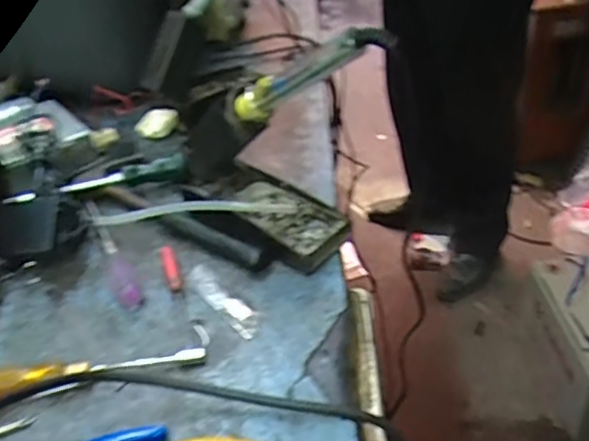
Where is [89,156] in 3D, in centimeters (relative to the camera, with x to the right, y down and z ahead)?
(-22.8, -7.2, 68.7)

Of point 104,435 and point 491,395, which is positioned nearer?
point 104,435

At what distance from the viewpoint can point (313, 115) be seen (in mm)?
775

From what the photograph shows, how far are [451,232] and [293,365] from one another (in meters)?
1.365

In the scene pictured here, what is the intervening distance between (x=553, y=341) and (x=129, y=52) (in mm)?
1025

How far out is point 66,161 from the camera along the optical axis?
685 mm

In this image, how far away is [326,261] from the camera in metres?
0.543

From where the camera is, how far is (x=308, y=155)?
0.694m

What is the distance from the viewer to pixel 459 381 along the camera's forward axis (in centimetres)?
138.4

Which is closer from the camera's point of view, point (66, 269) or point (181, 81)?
point (66, 269)

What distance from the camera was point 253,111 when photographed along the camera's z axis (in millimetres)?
503

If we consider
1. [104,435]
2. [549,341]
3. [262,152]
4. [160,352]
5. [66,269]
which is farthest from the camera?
[549,341]

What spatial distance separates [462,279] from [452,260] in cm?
8.9

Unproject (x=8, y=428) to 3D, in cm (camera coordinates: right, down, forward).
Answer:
(-19.9, 14.5, 42.9)

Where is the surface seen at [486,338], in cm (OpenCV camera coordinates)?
(46.3, 28.5, 148.1)

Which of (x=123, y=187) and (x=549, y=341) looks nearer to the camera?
(x=123, y=187)

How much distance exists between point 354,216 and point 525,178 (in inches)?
23.64

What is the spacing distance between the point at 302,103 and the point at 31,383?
483mm

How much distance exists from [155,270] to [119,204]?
11.8cm

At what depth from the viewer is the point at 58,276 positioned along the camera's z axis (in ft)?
1.855

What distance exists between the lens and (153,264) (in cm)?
56.0

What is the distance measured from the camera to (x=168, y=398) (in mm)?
441

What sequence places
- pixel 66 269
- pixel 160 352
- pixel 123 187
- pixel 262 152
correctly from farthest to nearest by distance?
pixel 262 152
pixel 123 187
pixel 66 269
pixel 160 352
